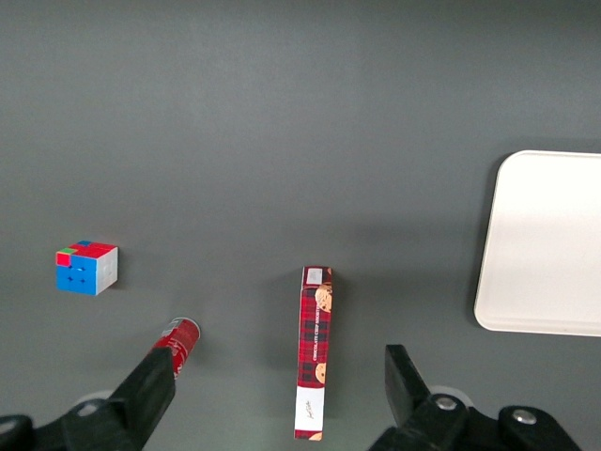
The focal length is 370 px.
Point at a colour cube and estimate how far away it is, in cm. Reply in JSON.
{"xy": [87, 267], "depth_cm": 49.3}
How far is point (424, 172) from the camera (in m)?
0.500
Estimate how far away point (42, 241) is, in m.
0.540
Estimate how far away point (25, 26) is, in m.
0.473
